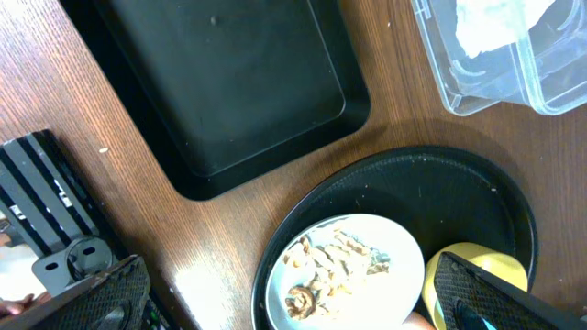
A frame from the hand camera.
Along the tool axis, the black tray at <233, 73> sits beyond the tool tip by 214 millimeters.
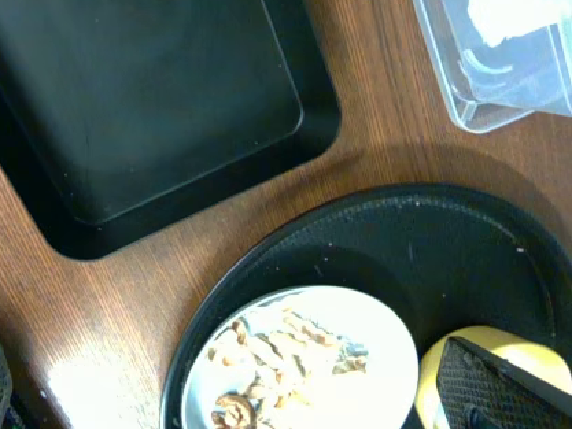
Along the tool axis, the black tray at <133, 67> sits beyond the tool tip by 214 millimeters.
